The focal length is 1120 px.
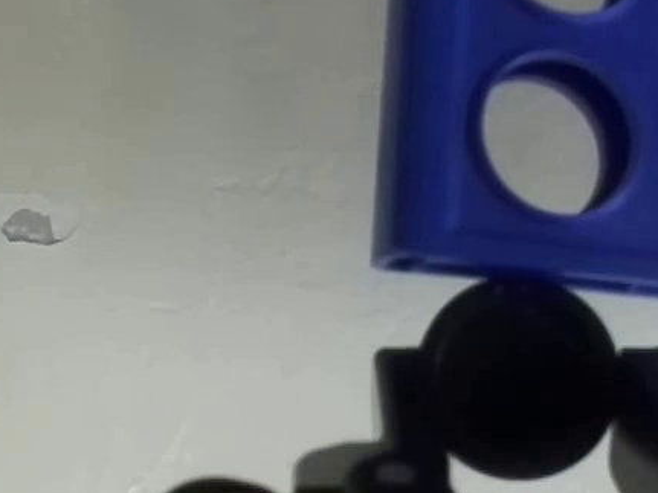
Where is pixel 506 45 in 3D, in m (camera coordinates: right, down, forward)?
(0.026, -0.029, 0.165)

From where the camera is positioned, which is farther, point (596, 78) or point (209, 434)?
point (209, 434)

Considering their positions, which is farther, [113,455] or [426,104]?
[113,455]

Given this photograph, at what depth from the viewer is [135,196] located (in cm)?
27.6

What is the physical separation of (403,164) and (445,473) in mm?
52

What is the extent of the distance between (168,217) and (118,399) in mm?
46

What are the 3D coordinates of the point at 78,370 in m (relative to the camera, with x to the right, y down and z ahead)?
(-0.060, 0.030, 0.268)

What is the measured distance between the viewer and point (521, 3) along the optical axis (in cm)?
16.6

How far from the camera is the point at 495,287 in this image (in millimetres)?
166

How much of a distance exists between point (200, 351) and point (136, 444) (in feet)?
0.09

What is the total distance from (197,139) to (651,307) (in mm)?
134

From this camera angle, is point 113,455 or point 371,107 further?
point 371,107

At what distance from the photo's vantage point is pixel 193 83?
0.28 metres

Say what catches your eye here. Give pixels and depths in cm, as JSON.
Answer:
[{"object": "black disk", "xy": [521, 379], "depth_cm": 16.4}]

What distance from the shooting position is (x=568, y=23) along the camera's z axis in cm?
16.7

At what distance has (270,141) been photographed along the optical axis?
28.5 centimetres

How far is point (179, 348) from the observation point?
27.4cm

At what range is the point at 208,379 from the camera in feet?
0.90
